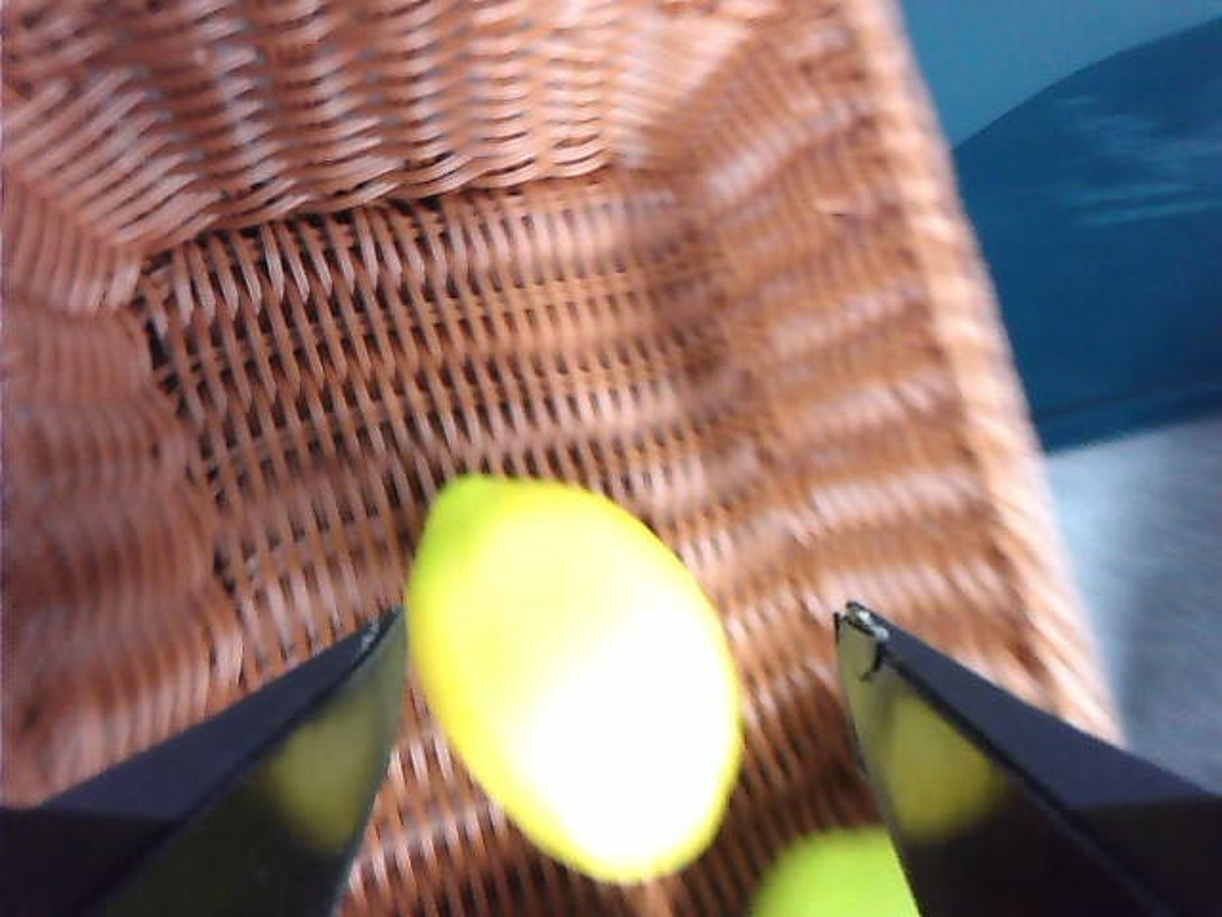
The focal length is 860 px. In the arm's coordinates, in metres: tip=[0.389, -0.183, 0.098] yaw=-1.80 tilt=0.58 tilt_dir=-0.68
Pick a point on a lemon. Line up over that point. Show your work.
Lemon: pixel (575, 673)
Where the gripper would land: (588, 629)
Gap right in the picture ≈ -0.002 m
Gap up in the picture ≈ -0.008 m
Picture right, in the arm's axes = (cos(yaw), sin(yaw)) = (cos(-1.80), sin(-1.80)) = (-0.227, -0.974)
Picture up, in the arm's axes = (-sin(yaw), cos(yaw)) = (0.974, -0.227)
Move = gap right × picture right + gap up × picture up = -0.002 × (-0.227, -0.974) + (-0.008) × (0.974, -0.227) = (-0.007, 0.004) m
Target = tip + move = (0.389, -0.183) + (-0.007, 0.004) = (0.382, -0.179) m
Distance to move = √((-0.007)² + 0.004²) = 0.008 m
Lined up before the move (within 0.02 m)? 0.008 < 0.02, so yes
